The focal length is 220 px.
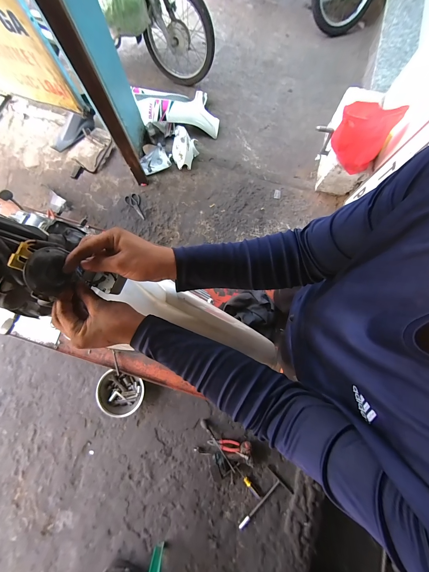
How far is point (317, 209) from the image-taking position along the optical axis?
5.078 ft

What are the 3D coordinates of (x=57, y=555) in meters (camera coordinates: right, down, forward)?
(-0.847, 1.452, 1.191)

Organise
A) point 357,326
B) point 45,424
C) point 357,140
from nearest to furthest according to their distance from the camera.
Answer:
point 357,326, point 357,140, point 45,424

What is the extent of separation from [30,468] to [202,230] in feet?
5.709

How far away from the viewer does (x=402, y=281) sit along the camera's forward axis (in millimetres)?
224

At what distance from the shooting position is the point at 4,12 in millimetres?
922

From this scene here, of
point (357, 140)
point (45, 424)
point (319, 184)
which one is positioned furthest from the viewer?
point (319, 184)

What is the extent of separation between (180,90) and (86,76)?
1.204m

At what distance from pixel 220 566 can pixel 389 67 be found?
329.6cm

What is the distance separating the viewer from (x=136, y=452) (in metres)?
1.280

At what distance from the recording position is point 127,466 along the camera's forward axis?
1.268 metres

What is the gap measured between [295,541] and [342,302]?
5.213 feet

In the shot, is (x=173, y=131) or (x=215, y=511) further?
(x=173, y=131)

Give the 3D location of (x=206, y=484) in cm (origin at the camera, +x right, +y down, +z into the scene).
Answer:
(-4.3, 112.4, 125.3)

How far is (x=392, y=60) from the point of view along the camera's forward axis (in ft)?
5.174

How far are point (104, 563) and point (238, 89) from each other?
3.249 metres

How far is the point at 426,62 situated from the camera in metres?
0.995

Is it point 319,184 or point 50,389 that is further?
point 319,184

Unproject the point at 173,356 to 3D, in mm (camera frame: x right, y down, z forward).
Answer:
(-59, 101, 317)

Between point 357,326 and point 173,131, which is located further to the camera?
point 173,131

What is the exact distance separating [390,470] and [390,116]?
4.832 feet

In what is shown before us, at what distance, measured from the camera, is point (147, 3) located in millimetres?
1354

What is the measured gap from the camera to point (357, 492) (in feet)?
0.688
